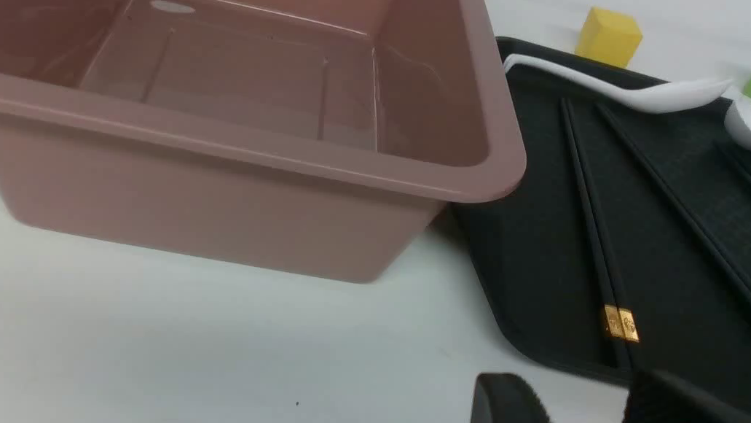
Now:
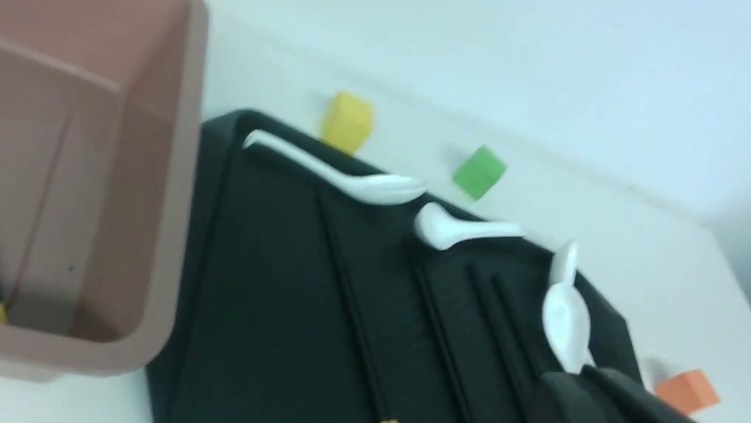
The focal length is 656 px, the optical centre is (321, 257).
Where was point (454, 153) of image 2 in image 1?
[733, 69]
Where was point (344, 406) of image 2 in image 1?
[714, 314]
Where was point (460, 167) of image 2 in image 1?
[746, 81]
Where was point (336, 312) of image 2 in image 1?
[663, 219]
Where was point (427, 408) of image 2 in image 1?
out of view
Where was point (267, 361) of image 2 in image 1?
[602, 266]
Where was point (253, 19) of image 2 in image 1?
out of view
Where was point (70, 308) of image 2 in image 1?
hidden
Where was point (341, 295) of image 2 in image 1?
[662, 202]
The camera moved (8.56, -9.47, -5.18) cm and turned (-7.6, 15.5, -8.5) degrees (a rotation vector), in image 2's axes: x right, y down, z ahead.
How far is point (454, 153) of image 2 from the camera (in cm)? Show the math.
In image 1: (733, 69)
Lens distortion: small
With the camera's turn undone = (733, 69) rotated by (7.6, -15.5, 8.5) degrees = (554, 47)
Shift in y = 47 - 153 = -106 px
Pixels from centre = 47 - 257 = -210 px
Depth = (focal length × move down - pixels from centre × move ahead) / shift = (656 × (-9.47) - (-210) × (-5.18)) / (-106) = (-6212.32 - 1087.8) / (-106) = -7300.12 / (-106) = 68.9 cm
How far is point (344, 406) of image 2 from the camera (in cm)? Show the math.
In image 1: (714, 314)
Lens distortion: small
With the camera's turn undone = (714, 314) rotated by (7.6, -15.5, 8.5) degrees = (496, 264)
Shift in x = 496 - 344 = 152 px
Pixels from centre = 496 - 321 = 175 px
Depth = (focal length × move right - pixels from centre × move ahead) / shift = (656 × 8.56 - 175 × (-5.18)) / 152 = (5615.36 - (-906.5)) / 152 = 6521.86 / 152 = 42.9 cm
